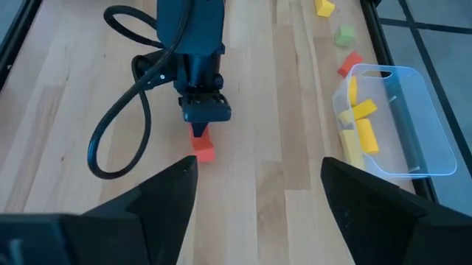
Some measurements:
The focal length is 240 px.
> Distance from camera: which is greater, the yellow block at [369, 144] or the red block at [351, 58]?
the red block
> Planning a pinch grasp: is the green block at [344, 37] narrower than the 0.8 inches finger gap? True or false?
false
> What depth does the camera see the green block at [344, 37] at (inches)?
roughly 21.1 inches
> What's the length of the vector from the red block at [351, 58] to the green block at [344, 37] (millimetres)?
roughly 57 millimetres
